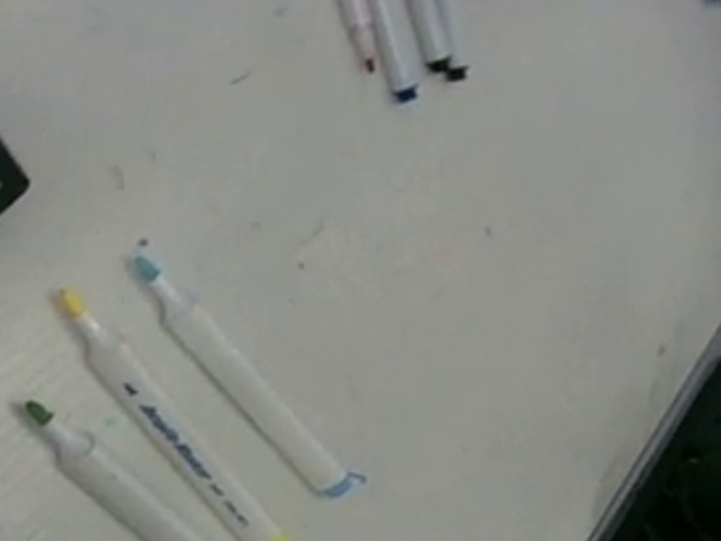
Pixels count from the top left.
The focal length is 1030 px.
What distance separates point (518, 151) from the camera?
18.6in
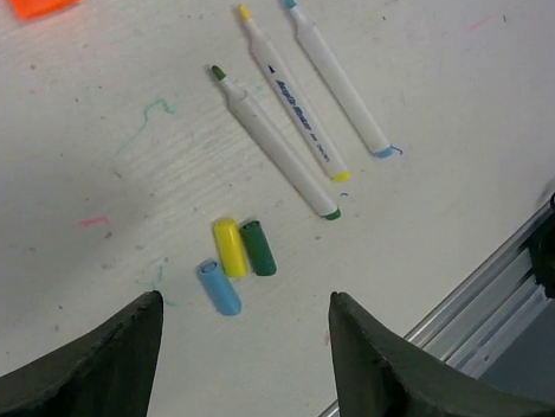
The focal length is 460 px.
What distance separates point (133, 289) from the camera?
9.1in
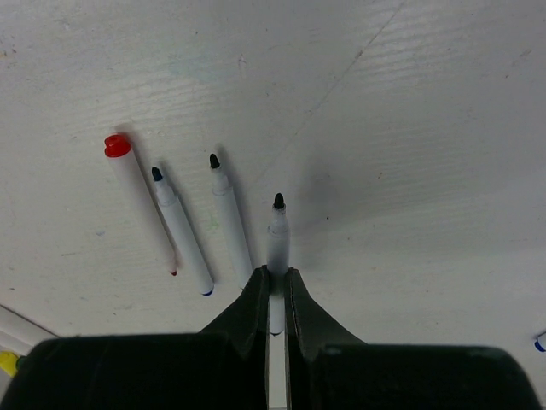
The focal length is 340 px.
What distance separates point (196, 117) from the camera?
4.8in
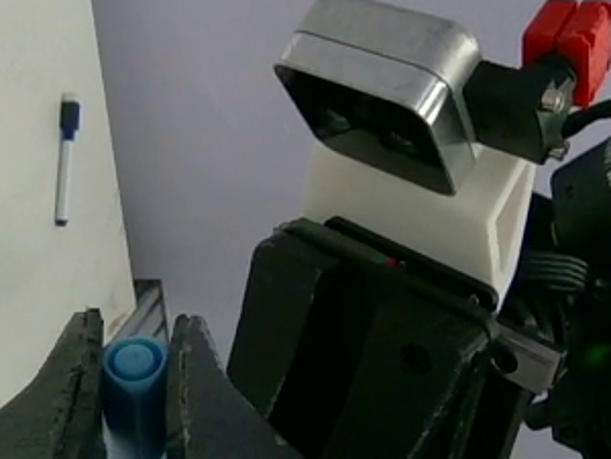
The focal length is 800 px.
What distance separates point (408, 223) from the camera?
8.0in
